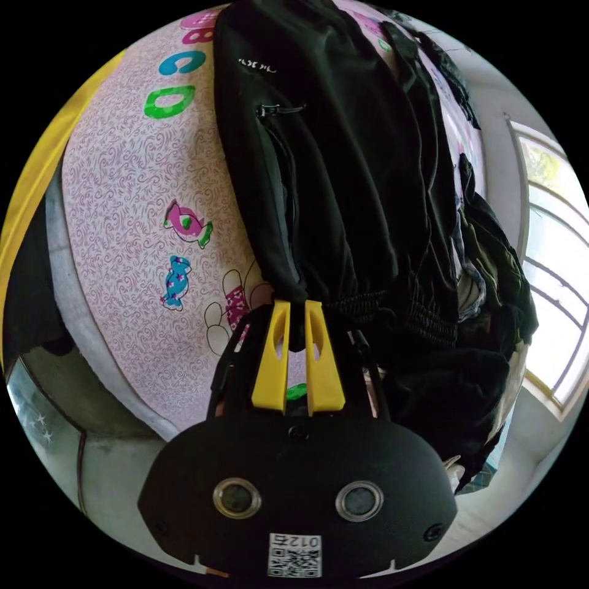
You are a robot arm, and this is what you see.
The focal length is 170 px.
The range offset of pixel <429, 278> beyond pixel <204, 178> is 139 mm.
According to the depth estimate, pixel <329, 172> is 128 mm from the camera.
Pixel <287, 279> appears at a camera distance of 116 mm.
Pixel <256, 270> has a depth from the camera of 148 mm.
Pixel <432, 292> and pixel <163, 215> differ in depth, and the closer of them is pixel <163, 215>.
